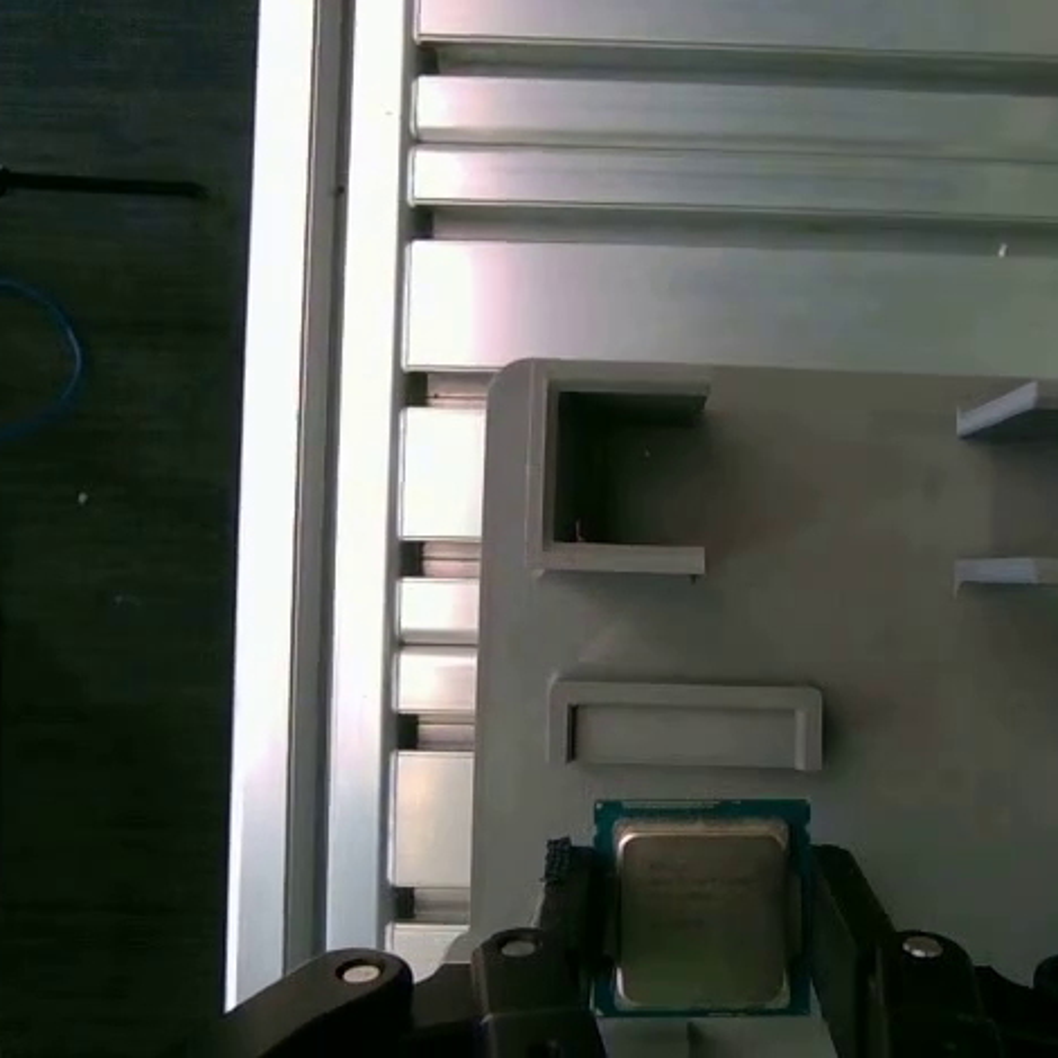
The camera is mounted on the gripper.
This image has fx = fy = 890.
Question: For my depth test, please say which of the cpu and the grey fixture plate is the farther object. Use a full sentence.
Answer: Between the cpu and the grey fixture plate, the one lying at greater depth is the grey fixture plate.

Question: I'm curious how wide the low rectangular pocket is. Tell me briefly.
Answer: The low rectangular pocket has a width of 1.8 cm.

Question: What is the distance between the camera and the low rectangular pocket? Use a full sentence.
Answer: In this image, the depth of the low rectangular pocket is roughly 19.0 cm.

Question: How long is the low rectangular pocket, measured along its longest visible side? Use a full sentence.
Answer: The overall length of the low rectangular pocket works out to 5.8 cm.

